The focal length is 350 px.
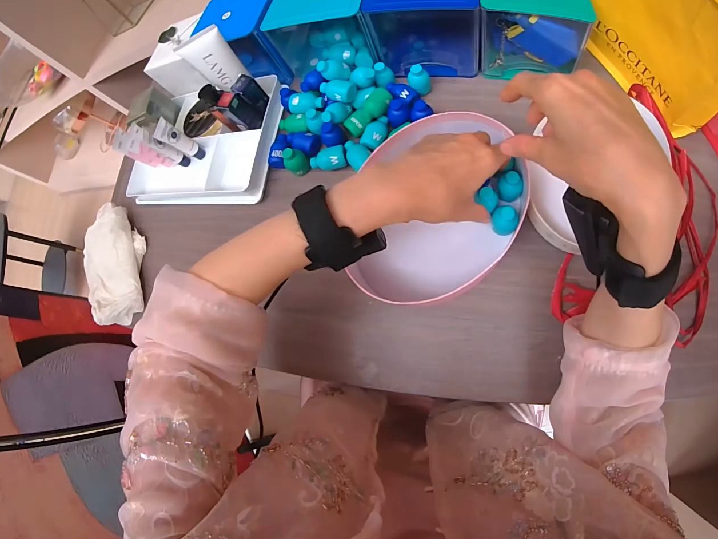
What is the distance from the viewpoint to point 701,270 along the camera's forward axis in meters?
0.250

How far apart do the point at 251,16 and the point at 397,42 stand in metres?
0.196

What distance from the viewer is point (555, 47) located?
0.919 feet

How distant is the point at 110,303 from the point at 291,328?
29.1 centimetres

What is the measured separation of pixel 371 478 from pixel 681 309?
1.226 ft

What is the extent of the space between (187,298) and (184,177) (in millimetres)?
312

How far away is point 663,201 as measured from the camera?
12.0cm

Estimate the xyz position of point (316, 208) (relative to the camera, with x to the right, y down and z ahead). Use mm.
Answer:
(-28, -40, 230)

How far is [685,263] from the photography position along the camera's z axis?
26.6 centimetres

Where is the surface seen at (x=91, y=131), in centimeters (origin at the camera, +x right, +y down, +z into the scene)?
(-147.4, -72.2, 138.7)

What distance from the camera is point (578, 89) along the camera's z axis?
143 mm

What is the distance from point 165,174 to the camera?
0.473m

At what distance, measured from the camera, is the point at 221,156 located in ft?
1.439

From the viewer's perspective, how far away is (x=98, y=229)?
44.4 cm

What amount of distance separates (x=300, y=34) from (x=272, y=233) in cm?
37.1

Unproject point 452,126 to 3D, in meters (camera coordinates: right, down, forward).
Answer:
(0.090, -0.139, 0.314)

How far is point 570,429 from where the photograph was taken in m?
0.225
